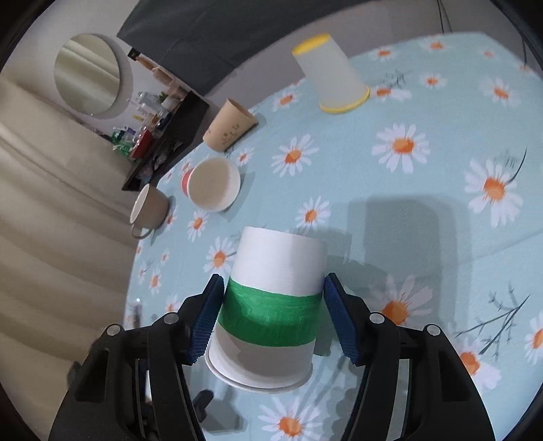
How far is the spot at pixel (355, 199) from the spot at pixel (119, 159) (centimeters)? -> 140.1 cm
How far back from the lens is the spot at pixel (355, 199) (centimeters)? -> 17.3 cm
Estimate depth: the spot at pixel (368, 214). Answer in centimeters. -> 16.1 cm
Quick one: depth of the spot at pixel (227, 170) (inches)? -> 10.8 in
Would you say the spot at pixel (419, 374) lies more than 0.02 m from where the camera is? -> yes
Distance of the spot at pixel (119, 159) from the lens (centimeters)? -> 102.4 cm
